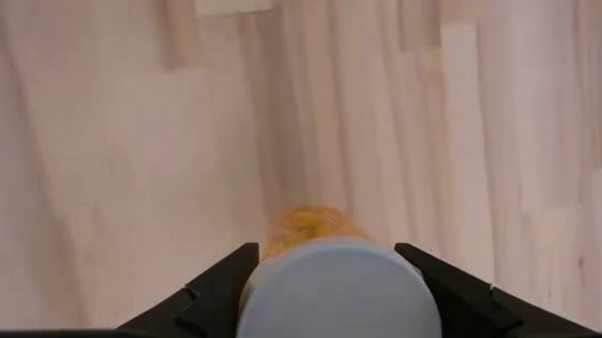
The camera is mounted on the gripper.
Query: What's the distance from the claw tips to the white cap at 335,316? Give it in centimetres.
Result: 3.7 cm
